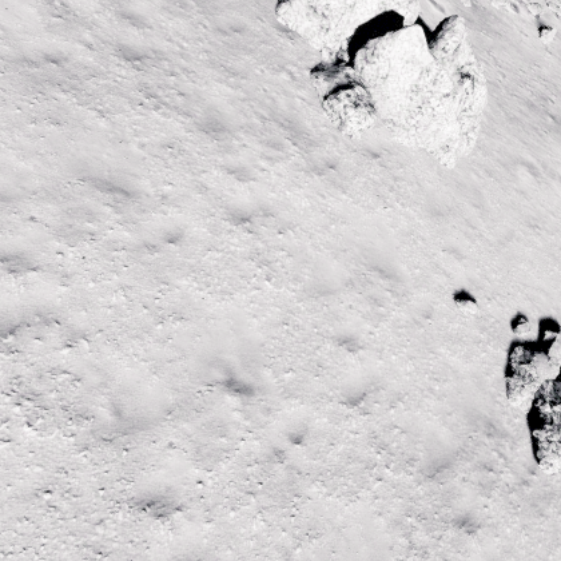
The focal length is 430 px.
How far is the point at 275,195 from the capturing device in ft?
29.9

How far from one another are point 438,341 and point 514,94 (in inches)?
413

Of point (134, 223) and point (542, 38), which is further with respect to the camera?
point (542, 38)

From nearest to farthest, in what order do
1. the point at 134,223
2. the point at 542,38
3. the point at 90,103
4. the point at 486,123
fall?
the point at 134,223
the point at 90,103
the point at 486,123
the point at 542,38

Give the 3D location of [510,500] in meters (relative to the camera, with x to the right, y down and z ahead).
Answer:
(4.91, 4.65, 8.71)

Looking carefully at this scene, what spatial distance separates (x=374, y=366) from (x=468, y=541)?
3.71 meters

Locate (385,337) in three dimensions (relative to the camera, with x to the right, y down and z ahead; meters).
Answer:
(2.28, 1.20, 8.98)

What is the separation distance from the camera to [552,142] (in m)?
14.1

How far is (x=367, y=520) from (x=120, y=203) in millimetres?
7035

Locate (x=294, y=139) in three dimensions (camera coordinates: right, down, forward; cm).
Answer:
(38, -331, 990)

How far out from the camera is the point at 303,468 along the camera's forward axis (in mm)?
7418

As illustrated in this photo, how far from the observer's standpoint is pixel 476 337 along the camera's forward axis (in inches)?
393

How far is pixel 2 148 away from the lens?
7.54 meters

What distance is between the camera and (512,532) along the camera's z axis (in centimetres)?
845

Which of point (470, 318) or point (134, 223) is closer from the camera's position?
point (134, 223)

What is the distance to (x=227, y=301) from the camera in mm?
7947

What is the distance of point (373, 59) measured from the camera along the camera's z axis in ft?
33.1

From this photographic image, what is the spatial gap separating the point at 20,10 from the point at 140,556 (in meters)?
9.73

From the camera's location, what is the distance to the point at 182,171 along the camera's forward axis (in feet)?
28.1

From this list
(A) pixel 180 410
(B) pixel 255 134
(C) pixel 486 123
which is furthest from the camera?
(C) pixel 486 123

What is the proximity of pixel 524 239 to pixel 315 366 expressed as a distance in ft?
26.4

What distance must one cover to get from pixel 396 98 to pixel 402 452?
838 cm

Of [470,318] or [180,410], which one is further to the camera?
[470,318]
